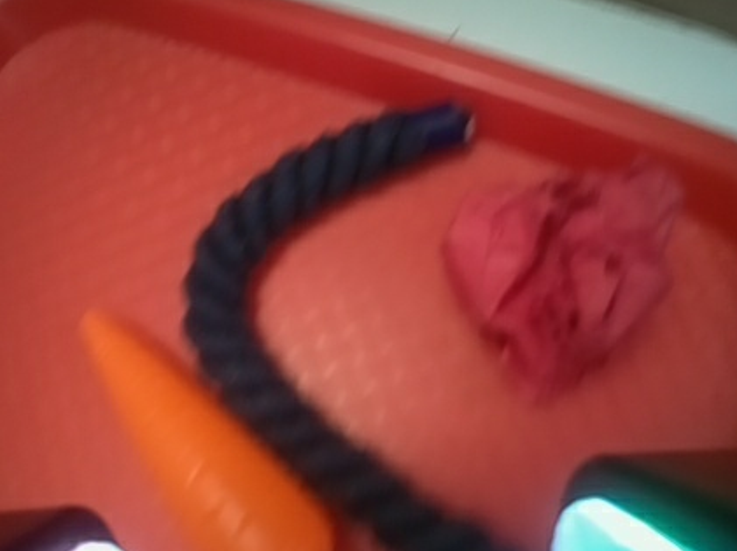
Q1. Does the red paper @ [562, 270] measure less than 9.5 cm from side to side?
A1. yep

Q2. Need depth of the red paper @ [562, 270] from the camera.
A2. roughly 4.7 in

